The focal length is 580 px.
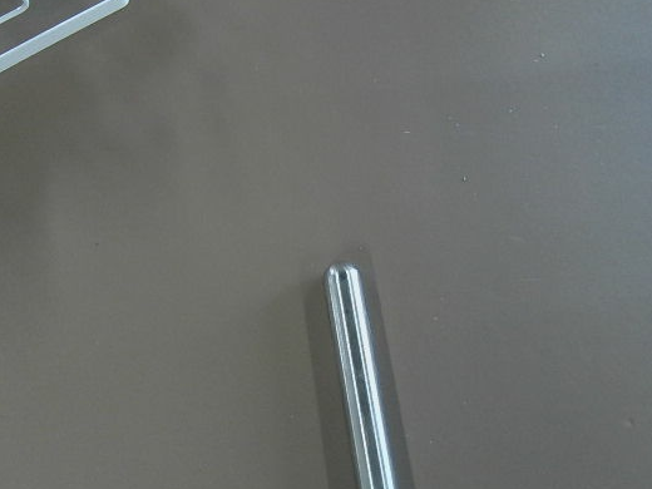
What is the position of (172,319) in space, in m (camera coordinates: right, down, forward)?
(-0.095, 0.046, 0.362)

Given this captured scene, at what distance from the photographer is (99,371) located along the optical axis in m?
0.35

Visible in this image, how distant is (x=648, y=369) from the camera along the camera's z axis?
1.260 ft

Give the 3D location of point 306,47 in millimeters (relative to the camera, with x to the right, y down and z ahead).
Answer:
(-13, -134, 391)

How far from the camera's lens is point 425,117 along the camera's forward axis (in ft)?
1.29

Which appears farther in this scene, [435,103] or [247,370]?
[435,103]

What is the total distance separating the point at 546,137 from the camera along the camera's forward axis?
398 mm

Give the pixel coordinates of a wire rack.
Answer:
(6, 10)

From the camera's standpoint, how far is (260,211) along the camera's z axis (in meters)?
0.37

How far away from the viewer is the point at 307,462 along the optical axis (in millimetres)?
358

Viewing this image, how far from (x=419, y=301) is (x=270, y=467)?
5.38 inches

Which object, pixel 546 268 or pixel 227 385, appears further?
pixel 546 268

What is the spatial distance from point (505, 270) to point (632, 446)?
13.7cm

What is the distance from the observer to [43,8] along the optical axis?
14.82 inches

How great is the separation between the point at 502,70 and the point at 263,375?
260 mm

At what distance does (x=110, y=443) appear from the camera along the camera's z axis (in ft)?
1.15

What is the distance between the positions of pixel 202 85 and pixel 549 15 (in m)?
0.25
